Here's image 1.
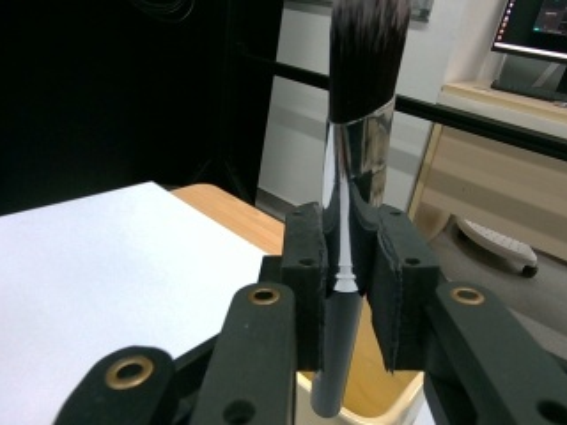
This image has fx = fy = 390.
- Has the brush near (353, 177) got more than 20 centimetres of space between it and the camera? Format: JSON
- {"answer": false}
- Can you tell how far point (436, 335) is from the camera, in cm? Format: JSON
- {"answer_cm": 7}
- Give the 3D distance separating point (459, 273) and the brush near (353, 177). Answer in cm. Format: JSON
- {"answer_cm": 171}
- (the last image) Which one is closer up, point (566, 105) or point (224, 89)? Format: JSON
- {"answer": "point (566, 105)"}
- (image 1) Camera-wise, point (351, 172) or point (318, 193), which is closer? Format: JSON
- {"answer": "point (351, 172)"}
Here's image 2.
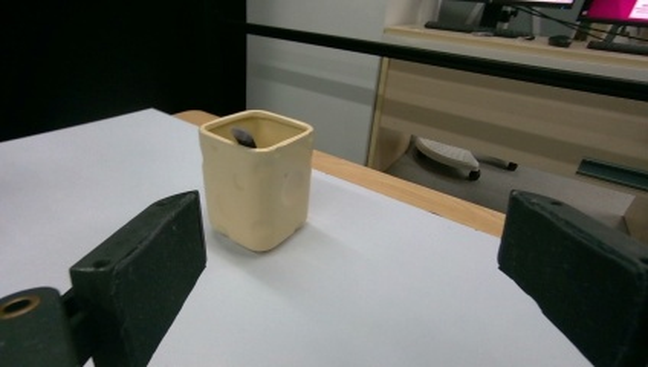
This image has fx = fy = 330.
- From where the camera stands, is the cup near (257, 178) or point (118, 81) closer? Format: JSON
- {"answer": "cup near (257, 178)"}
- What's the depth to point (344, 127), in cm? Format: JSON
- {"answer_cm": 163}
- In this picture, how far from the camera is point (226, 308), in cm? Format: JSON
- {"answer_cm": 26}
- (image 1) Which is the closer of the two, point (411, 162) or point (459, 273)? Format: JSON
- {"answer": "point (411, 162)"}
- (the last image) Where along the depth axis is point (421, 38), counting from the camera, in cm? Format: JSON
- {"answer_cm": 129}
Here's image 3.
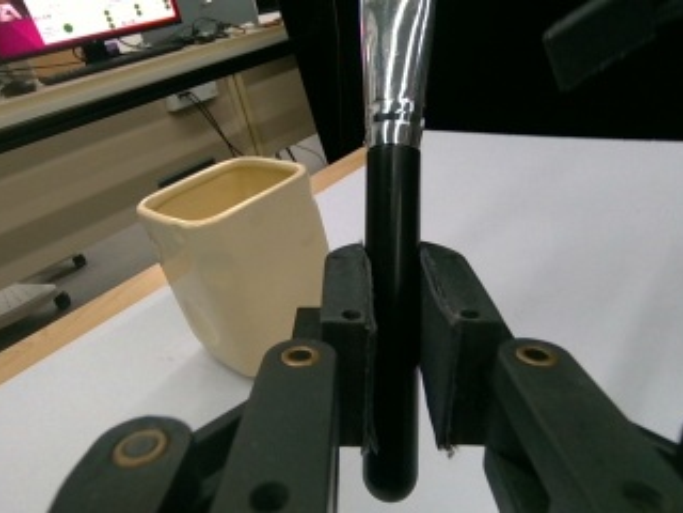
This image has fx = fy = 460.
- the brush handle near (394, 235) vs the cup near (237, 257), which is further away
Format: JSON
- {"answer": "cup"}
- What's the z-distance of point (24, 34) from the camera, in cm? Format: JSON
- {"answer_cm": 142}
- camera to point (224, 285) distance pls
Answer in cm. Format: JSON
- {"answer_cm": 24}
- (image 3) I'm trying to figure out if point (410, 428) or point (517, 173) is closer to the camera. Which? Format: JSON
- {"answer": "point (410, 428)"}
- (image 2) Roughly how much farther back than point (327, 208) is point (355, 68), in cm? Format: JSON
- {"answer_cm": 109}
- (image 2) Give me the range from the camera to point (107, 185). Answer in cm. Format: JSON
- {"answer_cm": 39}
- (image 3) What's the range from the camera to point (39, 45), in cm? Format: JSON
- {"answer_cm": 146}
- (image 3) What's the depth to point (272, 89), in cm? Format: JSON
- {"answer_cm": 163}
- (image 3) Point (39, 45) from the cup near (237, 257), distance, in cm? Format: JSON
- {"answer_cm": 166}
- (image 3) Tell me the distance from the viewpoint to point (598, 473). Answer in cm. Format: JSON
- {"answer_cm": 5}
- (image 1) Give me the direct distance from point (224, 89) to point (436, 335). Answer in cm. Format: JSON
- {"answer_cm": 151}
